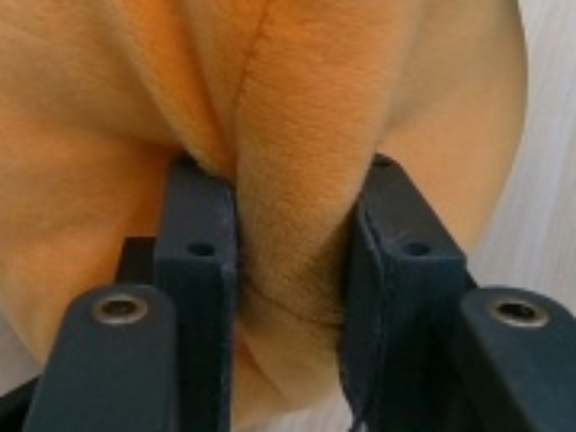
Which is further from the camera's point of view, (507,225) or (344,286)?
(507,225)

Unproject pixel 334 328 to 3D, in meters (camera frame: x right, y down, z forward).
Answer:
(0.006, 0.015, 0.096)

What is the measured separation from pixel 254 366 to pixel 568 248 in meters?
0.170

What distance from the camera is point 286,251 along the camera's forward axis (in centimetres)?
8.9

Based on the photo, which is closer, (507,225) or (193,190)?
(193,190)

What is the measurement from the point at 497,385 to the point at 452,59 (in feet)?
0.166

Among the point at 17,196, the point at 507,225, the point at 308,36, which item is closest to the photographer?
the point at 308,36

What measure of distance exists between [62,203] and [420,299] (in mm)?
51

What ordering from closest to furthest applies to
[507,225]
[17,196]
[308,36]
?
[308,36]
[17,196]
[507,225]

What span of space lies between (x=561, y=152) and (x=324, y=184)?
22.0 centimetres

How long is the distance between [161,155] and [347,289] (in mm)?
31

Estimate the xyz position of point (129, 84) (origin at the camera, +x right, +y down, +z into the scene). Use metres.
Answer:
(-0.020, -0.016, 0.084)

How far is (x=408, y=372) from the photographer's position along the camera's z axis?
0.081 metres

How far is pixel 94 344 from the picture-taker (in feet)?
0.214

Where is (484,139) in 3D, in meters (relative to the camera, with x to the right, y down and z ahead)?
(0.033, -0.013, 0.119)

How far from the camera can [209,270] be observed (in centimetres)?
7.6

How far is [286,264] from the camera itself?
0.294 feet

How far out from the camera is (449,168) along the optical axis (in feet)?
0.375

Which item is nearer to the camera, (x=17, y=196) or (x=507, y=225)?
(x=17, y=196)

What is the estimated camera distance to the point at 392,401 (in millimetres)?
82

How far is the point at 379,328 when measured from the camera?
79mm

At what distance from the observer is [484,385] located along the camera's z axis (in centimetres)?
6.7
